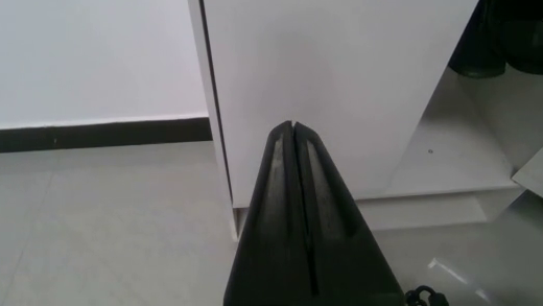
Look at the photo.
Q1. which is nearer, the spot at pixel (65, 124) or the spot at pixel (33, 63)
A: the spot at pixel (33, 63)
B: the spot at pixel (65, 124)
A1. A: the spot at pixel (33, 63)

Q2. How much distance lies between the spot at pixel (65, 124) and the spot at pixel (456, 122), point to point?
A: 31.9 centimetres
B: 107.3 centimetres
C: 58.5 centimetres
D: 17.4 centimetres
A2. C: 58.5 centimetres

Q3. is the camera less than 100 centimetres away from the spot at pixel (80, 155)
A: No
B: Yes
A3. B: Yes

